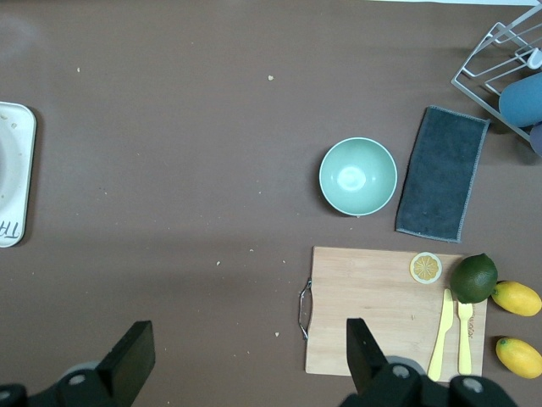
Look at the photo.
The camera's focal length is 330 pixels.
Q: Should the operator aim the camera further right or left to frame the green bowl located at 358,170 in the middle?
A: right
Q: With col = 1 - int(2 * x / width), which index would the green bowl located at 358,170 get, column 0 or column 1?
A: column 0
Q: Sliding the cutting board located at 367,284 straight sideways out of the frame, which way is the longer trip, left or right?
A: left
